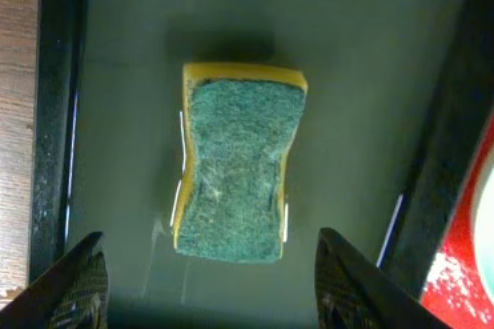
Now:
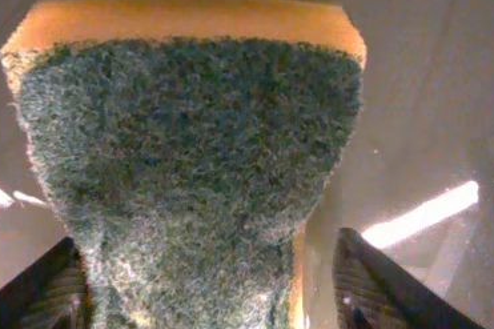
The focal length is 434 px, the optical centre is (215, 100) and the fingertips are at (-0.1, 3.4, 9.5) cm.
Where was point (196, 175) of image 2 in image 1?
[248, 126]
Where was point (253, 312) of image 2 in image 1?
[263, 192]
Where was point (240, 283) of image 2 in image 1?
[259, 176]
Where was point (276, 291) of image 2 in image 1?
[272, 184]
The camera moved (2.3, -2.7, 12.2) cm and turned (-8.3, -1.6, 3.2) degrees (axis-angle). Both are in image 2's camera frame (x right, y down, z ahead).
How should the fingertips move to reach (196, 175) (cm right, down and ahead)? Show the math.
Same point in image 1: (248, 126)
Lens distortion: small
Without the rotation = (248, 126) rotated by (8.3, 1.6, -3.2) degrees = (260, 61)
Disparity in y = 61 - 175 = -114 px
Pixels from centre = 61 - 100 = -39 px
Depth = (focal length × move down - pixels from centre × move ahead) / disparity = (434 × (-2.7) - (-39) × 12.2) / (-114) = (-1171.8 - (-475.8)) / (-114) = -696 / (-114) = 6.1 cm
Right of the camera = (x - centre x) × depth / focal length = (196 - 215) × 6.1 / 434 = -0.3 cm
Down from the camera = (y - centre y) × depth / focal length = (175 - 100) × 6.1 / 434 = 1.1 cm
From the fingertips = (right, down, depth) - fingertips = (-0.3, 1.1, 6.1) - (-0.1, 3.4, 9.5) = (-0.2, -2.3, -3.4) cm
If I closed now, would that point be between the fingertips? no
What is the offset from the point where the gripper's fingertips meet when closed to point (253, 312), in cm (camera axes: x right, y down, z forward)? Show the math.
Same point in image 1: (263, 192)
Lens distortion: small
Without the rotation = (263, 192) rotated by (8.3, 1.6, -3.2) degrees = (278, 125)
Disparity in y = 125 - 312 = -187 px
Pixels from centre = 125 - 100 = 25 px
Depth = (focal length × move down - pixels from centre × move ahead) / disparity = (434 × (-2.7) - 25 × 12.2) / (-187) = (-1171.8 - 305) / (-187) = -1476.8 / (-187) = 7.9 cm
Right of the camera = (x - centre x) × depth / focal length = (253 - 215) × 7.9 / 434 = 0.7 cm
Down from the camera = (y - centre y) × depth / focal length = (312 - 100) × 7.9 / 434 = 3.9 cm
From the fingertips = (right, down, depth) - fingertips = (0.7, 3.9, 7.9) - (-0.1, 3.4, 9.5) = (0.8, 0.5, -1.6) cm
If I closed now, would that point be between the fingertips? yes
